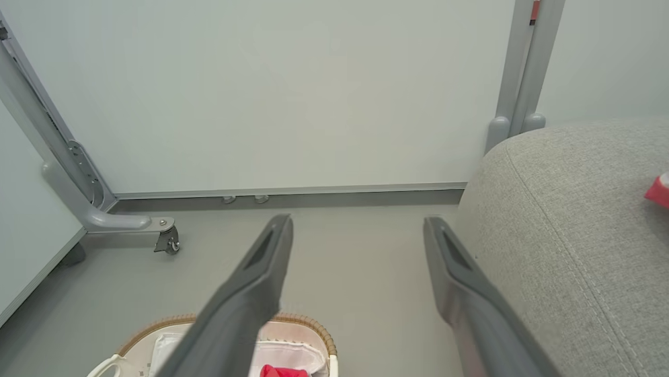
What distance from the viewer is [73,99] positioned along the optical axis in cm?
72.5

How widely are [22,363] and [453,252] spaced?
2.788 ft

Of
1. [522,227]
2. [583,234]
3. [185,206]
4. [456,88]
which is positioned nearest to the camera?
[583,234]

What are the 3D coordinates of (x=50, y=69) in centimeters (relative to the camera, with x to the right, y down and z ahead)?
(-58.8, -24.6, 68.8)

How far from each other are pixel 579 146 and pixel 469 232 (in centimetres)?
15.1

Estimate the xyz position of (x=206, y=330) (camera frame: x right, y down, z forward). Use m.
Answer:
(-0.027, 0.030, 0.070)

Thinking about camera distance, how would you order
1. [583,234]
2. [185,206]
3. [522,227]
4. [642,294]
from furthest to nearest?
[185,206]
[522,227]
[583,234]
[642,294]

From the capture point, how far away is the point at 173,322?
455 millimetres

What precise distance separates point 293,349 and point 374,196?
19.02 inches

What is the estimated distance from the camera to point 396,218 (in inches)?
30.79

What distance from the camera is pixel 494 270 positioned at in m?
0.324

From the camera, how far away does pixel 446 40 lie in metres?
0.581

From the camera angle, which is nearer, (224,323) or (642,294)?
(224,323)

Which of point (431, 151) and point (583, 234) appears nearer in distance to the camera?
point (583, 234)

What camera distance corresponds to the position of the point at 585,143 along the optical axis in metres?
0.337

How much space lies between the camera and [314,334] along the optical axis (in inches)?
16.63

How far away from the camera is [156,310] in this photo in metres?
0.655

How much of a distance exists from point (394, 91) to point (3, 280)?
0.804 m

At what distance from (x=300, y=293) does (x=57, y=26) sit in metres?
0.691

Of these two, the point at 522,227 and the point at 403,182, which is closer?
the point at 522,227

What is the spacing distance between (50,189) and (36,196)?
33 mm

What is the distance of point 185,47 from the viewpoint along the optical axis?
0.635 m

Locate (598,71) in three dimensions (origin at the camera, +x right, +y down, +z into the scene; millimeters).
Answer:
(482, -214, 582)
